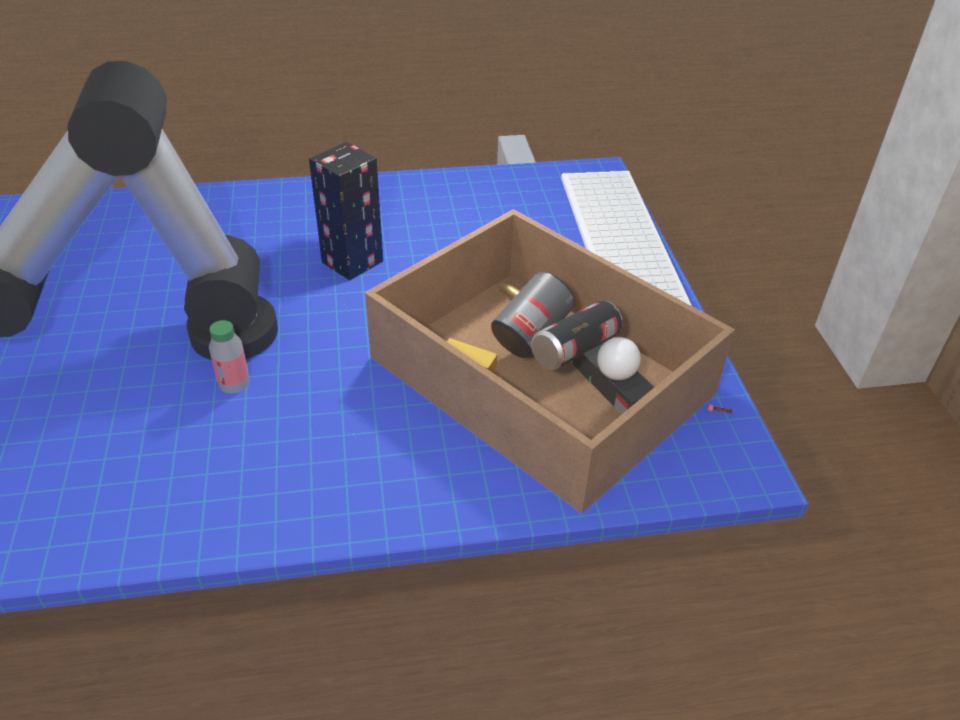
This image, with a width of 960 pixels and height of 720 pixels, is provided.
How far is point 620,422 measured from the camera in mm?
1024

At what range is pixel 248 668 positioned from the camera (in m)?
1.893

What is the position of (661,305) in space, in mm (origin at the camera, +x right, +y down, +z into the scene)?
(253, -76, 1213)

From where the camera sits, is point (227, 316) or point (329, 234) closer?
point (227, 316)

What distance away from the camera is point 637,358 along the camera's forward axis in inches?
45.72

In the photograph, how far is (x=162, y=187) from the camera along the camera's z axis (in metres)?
1.086

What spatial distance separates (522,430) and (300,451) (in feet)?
0.969

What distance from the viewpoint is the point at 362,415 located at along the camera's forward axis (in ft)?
3.898

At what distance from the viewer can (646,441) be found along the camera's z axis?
3.660ft

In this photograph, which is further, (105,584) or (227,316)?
(227,316)

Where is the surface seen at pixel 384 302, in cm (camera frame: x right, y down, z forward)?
(-12.9, -7.8, 117.9)

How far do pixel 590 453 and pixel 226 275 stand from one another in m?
0.551

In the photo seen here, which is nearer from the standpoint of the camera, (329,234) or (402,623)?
(329,234)

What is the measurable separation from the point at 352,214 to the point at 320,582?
3.455 feet

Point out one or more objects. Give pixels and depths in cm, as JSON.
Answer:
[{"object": "can", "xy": [576, 334], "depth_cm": 111.9}, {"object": "bottle", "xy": [228, 358], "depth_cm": 117.1}]

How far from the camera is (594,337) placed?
114.0 centimetres

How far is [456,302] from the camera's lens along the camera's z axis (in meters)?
1.349

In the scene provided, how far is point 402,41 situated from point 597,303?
3555mm
